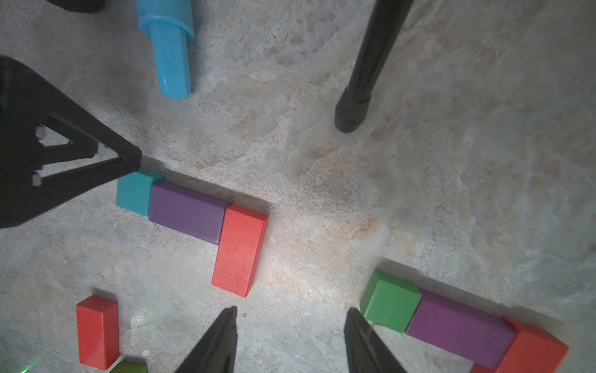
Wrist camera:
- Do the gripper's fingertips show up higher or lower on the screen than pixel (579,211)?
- lower
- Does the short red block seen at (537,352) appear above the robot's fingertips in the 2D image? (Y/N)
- N
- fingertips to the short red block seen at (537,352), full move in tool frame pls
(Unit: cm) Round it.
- right by 16 cm, down by 5 cm, forward by 2 cm
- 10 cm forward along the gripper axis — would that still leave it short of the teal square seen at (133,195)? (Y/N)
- N
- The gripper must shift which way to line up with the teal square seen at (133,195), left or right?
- left
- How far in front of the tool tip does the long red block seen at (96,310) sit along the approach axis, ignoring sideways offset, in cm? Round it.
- 6 cm
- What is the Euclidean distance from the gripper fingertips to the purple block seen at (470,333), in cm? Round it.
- 13 cm
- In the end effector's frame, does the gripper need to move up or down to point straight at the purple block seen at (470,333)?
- down
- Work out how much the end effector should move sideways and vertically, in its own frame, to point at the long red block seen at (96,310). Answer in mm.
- left by 179 mm, down by 86 mm
